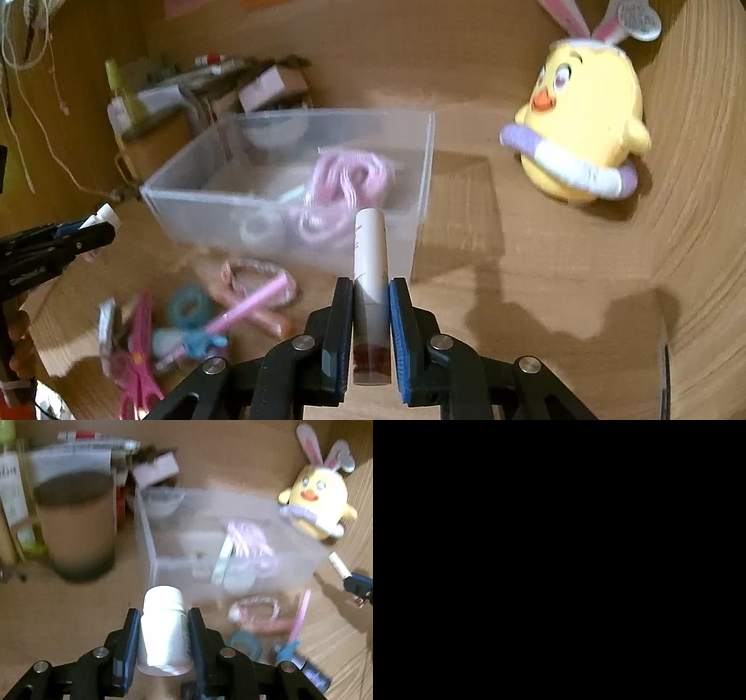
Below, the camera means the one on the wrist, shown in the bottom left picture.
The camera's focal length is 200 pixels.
The white pill bottle near (x=164, y=630) has a width of 2.5 centimeters.
The distance of the green-capped bottle near (x=7, y=473) from the dark tube near (x=313, y=671) is about 38.6 centimeters.
As the crow flies, the white pill bottle near (x=164, y=630) to the brown mug near (x=76, y=528) is 13.8 centimeters.
